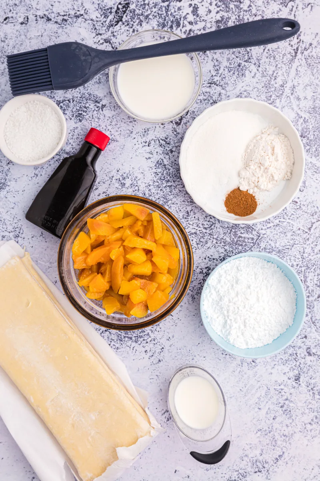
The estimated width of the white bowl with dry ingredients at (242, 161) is 5.0 inches.
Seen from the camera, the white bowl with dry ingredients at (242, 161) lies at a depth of 18.0 inches.
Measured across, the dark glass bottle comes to 1.7 inches.
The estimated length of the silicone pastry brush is 11.1 inches.
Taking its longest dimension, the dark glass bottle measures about 4.6 inches.
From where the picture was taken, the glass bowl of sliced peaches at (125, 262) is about 16.2 inches away.
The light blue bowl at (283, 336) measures 4.2 inches across.
